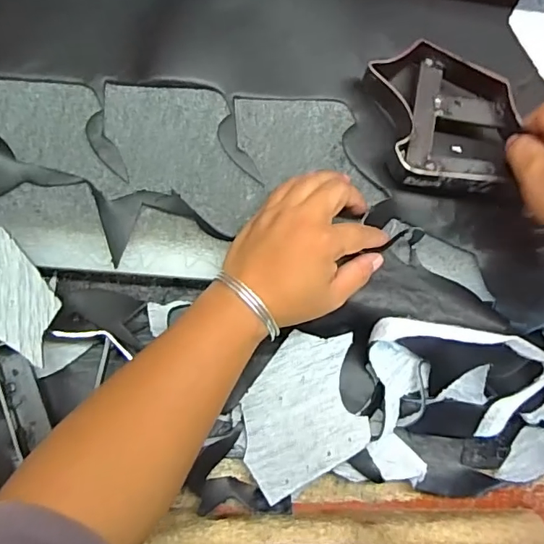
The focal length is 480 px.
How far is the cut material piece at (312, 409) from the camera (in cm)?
39.2
